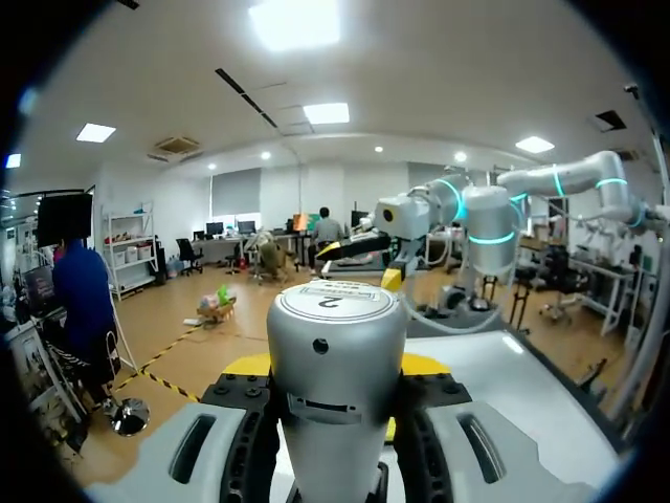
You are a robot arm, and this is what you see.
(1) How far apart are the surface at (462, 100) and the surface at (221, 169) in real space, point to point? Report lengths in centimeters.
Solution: 507 cm.
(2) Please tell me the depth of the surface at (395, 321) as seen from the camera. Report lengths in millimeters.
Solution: 69 mm.
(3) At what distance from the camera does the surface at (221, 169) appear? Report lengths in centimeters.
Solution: 447 cm.
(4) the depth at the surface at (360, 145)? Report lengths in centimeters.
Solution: 385 cm.
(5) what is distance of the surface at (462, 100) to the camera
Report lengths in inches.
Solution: 76 in.
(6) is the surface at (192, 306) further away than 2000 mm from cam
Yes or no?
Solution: Yes.
